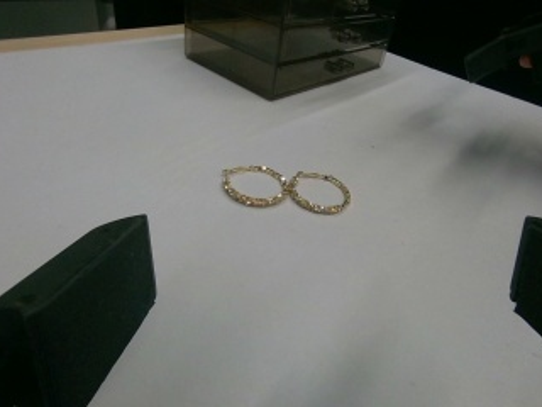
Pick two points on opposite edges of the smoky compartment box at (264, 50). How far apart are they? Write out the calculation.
True span ≈ 25.2 cm
Endpoints: (185, 50), (385, 50)
Apparent span = 385 - 185 = 200 px
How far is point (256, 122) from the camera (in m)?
0.321
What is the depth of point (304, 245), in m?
0.217
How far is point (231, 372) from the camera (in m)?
0.151
